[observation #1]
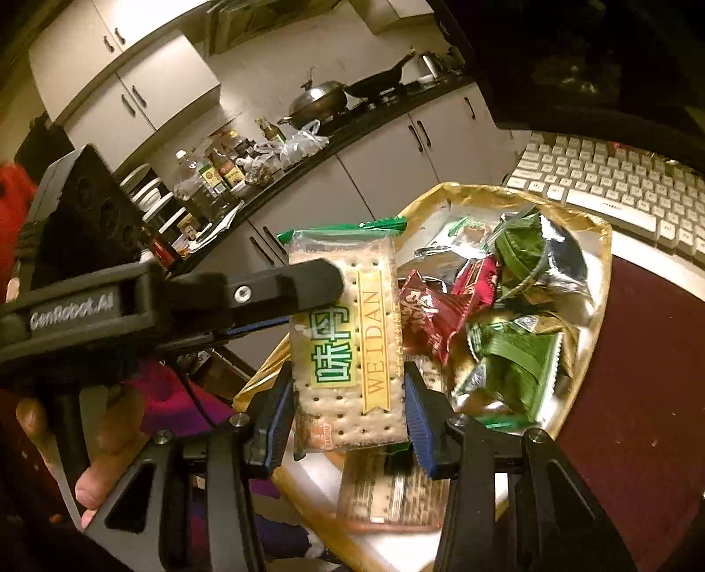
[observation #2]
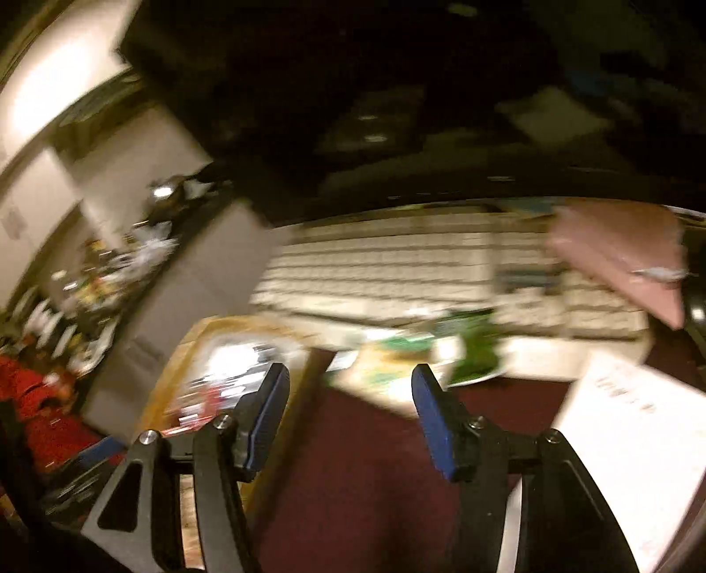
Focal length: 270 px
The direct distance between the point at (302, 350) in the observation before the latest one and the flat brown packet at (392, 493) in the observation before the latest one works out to 88 mm.
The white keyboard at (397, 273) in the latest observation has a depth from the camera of 263 mm.
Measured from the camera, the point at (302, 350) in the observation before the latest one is 106 mm away.
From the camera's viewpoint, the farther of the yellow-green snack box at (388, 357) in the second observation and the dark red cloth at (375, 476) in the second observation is the yellow-green snack box.
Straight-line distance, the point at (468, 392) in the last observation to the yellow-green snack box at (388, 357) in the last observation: 71 mm.
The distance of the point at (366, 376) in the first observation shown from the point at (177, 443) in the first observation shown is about 75 mm.
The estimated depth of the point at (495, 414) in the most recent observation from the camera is 162 mm.
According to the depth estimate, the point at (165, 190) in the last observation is 915 mm from the camera.
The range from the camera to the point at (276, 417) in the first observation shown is 81 mm.
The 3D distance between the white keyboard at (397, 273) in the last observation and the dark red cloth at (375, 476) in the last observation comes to 184 mm.
